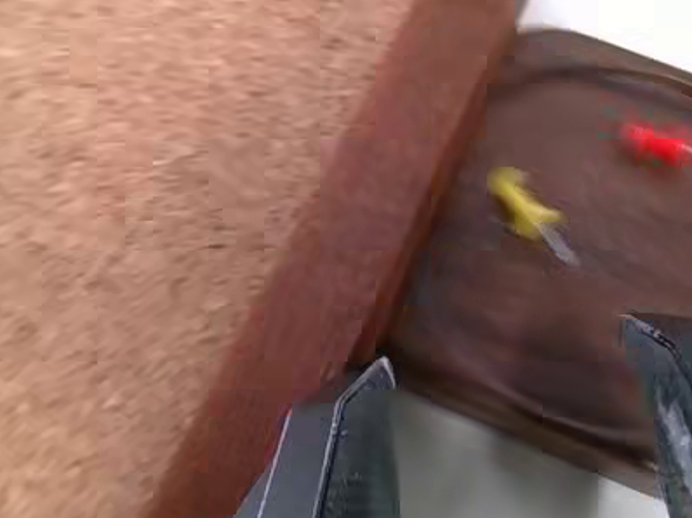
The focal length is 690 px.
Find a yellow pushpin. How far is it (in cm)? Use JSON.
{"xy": [532, 221], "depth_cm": 13.8}
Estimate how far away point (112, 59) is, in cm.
12.4
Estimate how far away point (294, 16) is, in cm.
13.1
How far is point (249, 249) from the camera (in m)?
0.110
